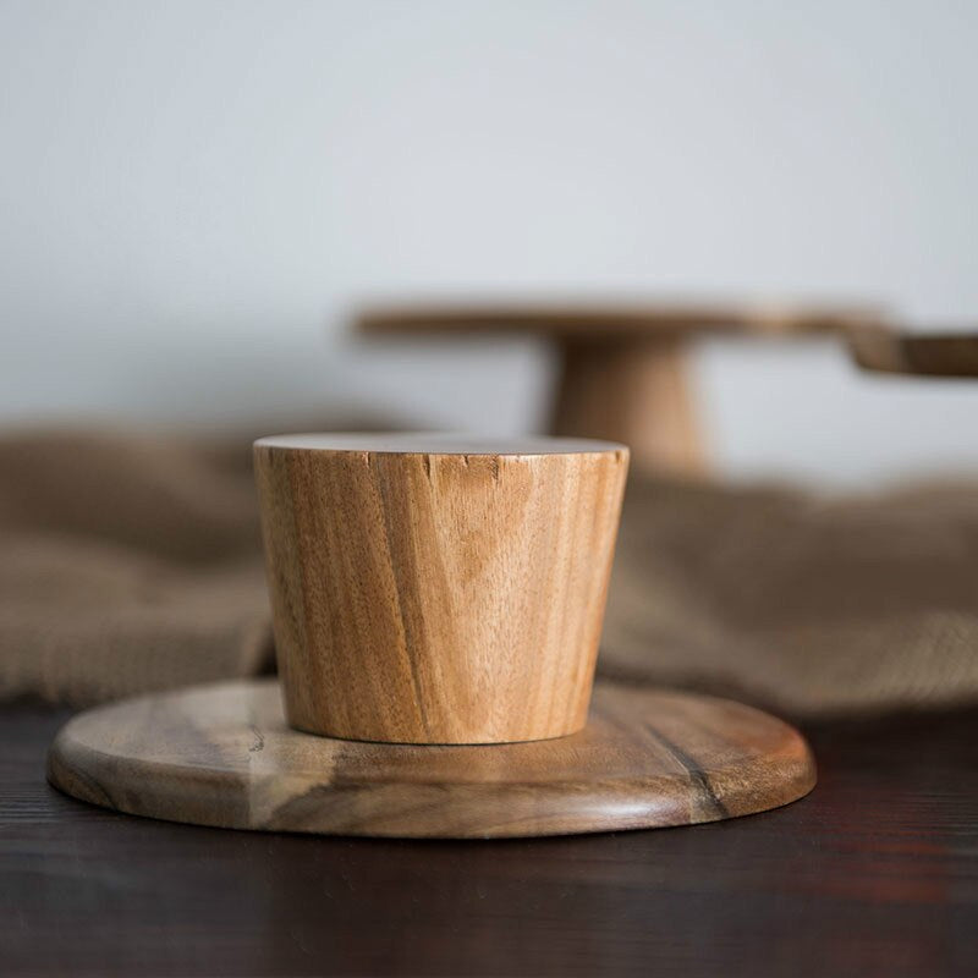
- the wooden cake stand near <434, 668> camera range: 60.1cm.
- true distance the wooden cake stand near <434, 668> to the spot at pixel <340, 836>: 5.9cm.
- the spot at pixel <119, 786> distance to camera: 58.5cm.
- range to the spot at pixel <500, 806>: 56.4cm.
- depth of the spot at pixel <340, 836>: 56.6cm.
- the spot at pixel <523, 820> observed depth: 56.3cm.
